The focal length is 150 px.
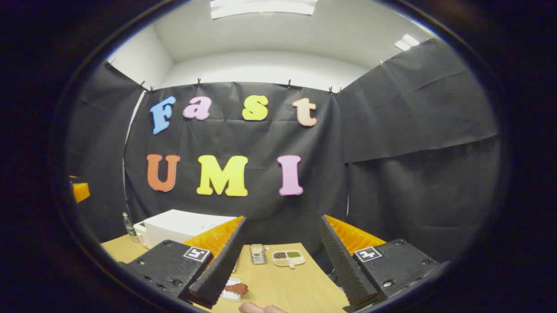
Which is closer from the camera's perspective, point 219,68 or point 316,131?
point 316,131

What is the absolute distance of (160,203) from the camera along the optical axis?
2.369 feet

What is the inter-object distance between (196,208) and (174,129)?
26.68 inches

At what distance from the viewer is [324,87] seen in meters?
1.227

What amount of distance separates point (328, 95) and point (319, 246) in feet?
4.603

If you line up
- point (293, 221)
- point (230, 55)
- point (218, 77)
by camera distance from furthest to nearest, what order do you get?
1. point (230, 55)
2. point (218, 77)
3. point (293, 221)

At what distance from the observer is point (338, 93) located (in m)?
1.111

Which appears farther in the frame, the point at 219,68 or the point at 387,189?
the point at 219,68

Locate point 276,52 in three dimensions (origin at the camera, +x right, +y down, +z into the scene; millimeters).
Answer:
(-31, -1650, 1526)

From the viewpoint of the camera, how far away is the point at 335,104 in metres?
1.120

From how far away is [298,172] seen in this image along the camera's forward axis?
3.131 ft

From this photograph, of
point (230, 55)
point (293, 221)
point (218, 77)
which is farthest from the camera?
point (230, 55)

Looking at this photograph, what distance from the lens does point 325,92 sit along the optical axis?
1159 millimetres

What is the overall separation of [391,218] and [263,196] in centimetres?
81.0

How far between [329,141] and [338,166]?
0.218 metres

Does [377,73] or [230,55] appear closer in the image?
[377,73]

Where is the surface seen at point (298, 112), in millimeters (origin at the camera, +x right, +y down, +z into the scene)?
(153, -382, 1058)

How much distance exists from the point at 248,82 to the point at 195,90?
479 mm

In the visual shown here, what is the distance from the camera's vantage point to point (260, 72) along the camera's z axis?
1.331 meters

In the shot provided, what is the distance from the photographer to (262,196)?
0.896 meters

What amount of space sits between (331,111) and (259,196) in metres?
0.930

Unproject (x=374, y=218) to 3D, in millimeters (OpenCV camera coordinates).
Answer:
(592, 426, 678)

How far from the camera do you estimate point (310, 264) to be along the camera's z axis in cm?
50.7
